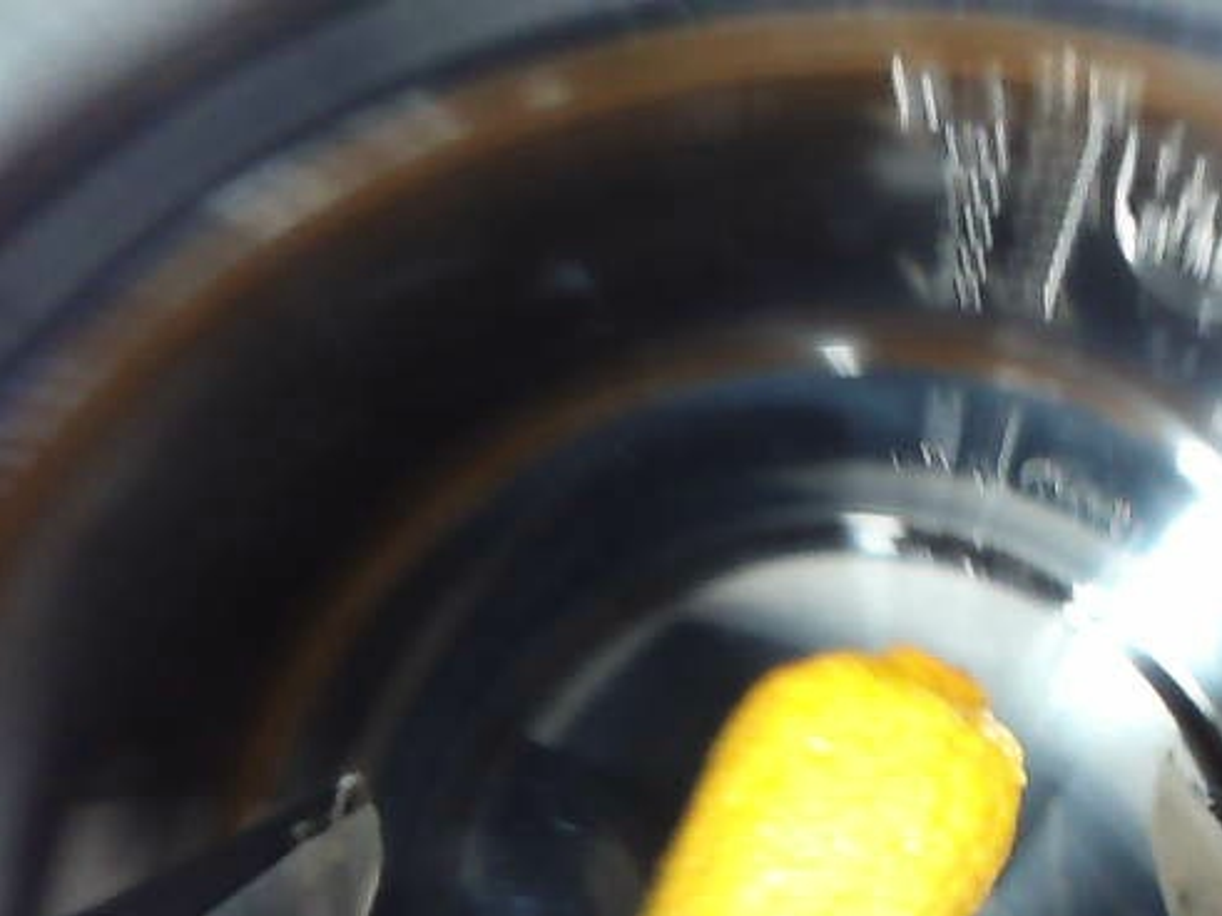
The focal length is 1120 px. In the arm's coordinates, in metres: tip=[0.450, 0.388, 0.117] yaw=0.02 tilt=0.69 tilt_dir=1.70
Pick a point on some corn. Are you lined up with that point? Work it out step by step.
Corn: pixel (805, 897)
Spot straight below the gripper: (778, 818)
Gap right in the image: about 0.004 m
Gap up in the image: about -0.010 m
Image right, in the arm's axes = (cos(yaw), sin(yaw)) = (cos(0.02), sin(0.02)) = (1.000, 0.020)
Image up, in the arm's axes = (-sin(yaw), cos(yaw)) = (-0.020, 1.000)
Move = gap right * image right + gap up * image up = 0.004 * (1.000, 0.020) + (-0.010) * (-0.020, 1.000) = (0.004, -0.010) m
Goal = tip + move = (0.450, 0.388) + (0.004, -0.010) = (0.454, 0.378) m
Distance to move = sqrt(0.004^2 + (-0.010)^2) = 0.011 m
Lined up (within 0.02 m)? 0.011 < 0.02, so yes
